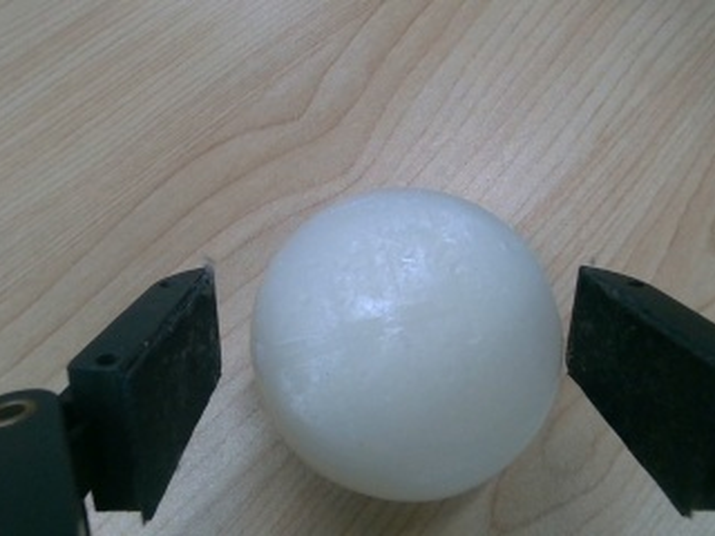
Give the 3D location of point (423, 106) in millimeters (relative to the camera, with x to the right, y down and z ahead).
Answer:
(21, -51, 154)

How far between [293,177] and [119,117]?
62mm

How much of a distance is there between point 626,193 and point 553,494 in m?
0.087

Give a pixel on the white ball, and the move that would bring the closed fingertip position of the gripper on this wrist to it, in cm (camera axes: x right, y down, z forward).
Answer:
[407,340], offset (0.3, 0.6, -2.0)

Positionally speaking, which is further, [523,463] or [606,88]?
[606,88]

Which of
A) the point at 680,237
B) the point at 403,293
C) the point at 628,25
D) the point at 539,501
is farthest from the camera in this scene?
the point at 628,25

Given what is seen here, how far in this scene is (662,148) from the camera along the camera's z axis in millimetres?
148

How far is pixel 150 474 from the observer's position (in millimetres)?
70

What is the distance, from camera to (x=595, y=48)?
16.0cm

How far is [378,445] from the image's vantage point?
91 mm

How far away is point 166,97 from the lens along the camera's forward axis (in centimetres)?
15.7

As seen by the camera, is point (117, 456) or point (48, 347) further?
point (48, 347)

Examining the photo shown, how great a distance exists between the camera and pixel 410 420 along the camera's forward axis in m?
0.090

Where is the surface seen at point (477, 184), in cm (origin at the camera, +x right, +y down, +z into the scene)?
(3.5, -2.5, 14.5)

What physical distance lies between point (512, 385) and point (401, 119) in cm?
9.2

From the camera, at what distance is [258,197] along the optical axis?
0.475 ft

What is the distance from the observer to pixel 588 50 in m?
0.159

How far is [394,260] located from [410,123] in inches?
2.74
